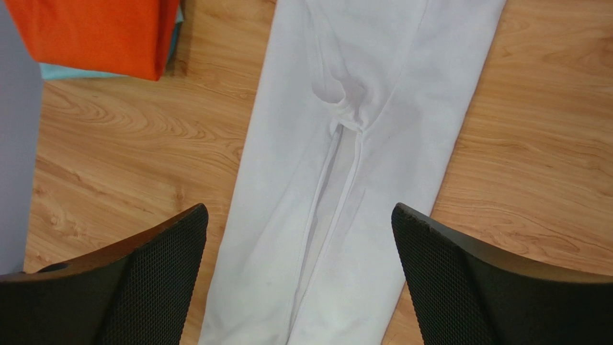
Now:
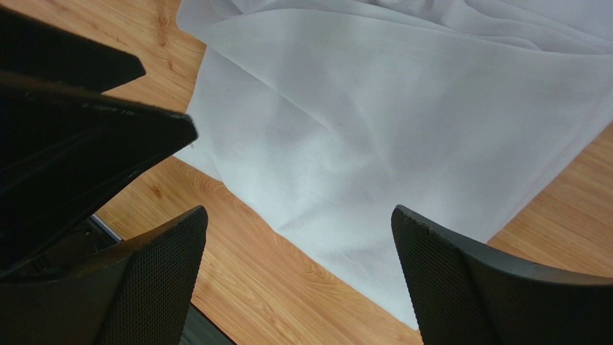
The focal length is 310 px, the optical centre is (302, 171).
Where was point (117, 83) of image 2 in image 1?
hidden
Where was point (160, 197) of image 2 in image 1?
hidden
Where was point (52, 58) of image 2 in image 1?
hidden
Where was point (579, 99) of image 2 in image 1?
hidden
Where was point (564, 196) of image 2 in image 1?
hidden
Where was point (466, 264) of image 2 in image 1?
on the gripper
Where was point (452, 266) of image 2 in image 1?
on the gripper
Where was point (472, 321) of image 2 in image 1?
on the gripper
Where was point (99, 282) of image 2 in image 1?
on the gripper
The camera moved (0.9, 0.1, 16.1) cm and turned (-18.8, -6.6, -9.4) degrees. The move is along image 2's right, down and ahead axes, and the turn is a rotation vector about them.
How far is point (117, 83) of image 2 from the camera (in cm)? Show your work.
Same point in image 1: hidden, so can't triangulate
Estimated depth ≈ 18.9 cm
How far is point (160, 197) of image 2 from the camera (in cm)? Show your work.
Same point in image 1: hidden, so can't triangulate
Estimated depth ≈ 34.2 cm
